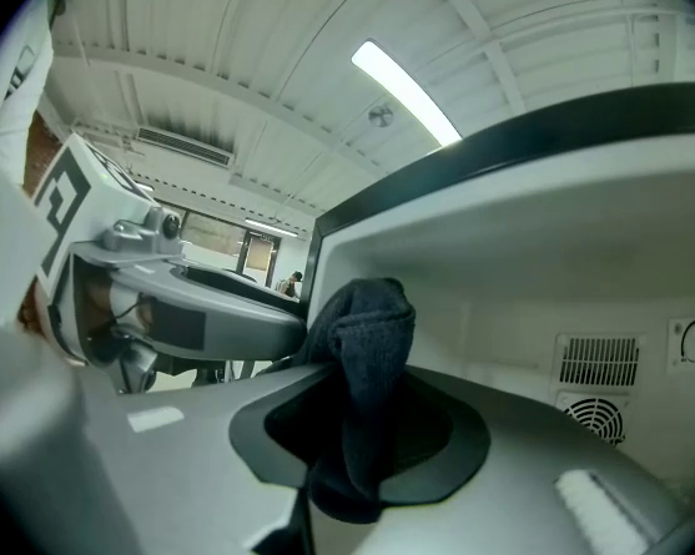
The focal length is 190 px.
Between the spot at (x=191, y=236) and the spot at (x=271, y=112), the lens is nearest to the spot at (x=271, y=112).
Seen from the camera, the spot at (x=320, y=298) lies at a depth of 0.12 metres.
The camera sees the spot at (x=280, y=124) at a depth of 1.54 metres.
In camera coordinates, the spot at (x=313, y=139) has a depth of 1.72 metres.
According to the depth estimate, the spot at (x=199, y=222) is 3.50 metres from the camera.
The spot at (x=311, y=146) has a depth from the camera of 2.05 metres.
